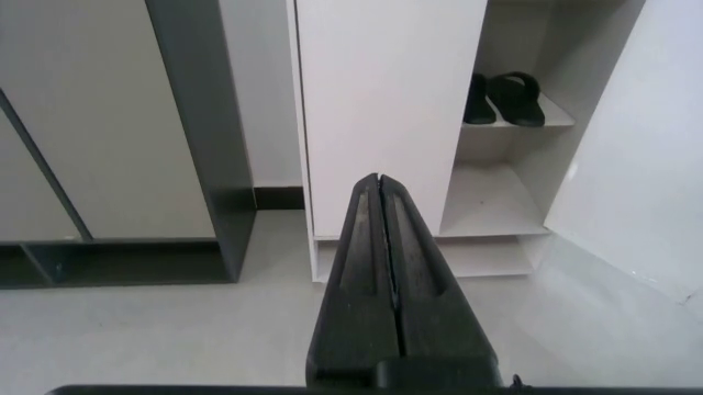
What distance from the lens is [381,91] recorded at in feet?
1.762

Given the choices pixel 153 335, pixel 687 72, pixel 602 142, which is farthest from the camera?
pixel 153 335

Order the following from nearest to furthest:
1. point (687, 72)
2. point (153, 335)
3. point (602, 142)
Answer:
point (687, 72) < point (602, 142) < point (153, 335)

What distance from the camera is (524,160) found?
2.736 feet

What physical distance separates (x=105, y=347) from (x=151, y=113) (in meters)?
0.463

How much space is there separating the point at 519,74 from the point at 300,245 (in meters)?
0.592

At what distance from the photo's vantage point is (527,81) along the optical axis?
0.701 meters

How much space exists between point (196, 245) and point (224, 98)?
13.16 inches

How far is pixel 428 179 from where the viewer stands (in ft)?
2.074

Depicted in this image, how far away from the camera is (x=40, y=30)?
48.5cm

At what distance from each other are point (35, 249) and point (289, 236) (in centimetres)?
50.4

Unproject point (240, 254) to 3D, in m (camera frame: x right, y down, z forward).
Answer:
(-0.233, 0.113, 0.823)

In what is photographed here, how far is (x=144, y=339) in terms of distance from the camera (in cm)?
71.4

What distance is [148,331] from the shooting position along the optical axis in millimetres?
725

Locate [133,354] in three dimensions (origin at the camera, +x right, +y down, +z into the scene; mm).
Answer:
(-394, 284, 692)

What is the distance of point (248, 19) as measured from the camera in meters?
0.729

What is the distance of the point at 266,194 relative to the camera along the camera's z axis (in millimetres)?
968

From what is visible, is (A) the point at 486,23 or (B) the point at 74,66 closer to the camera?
(B) the point at 74,66

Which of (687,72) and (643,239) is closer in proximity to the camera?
(687,72)

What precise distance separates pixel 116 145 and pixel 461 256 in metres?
0.706

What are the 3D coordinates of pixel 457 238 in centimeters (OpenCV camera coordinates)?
(26.4, 8.4, 86.7)

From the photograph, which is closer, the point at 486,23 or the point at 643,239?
the point at 643,239

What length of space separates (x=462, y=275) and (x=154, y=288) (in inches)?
26.34
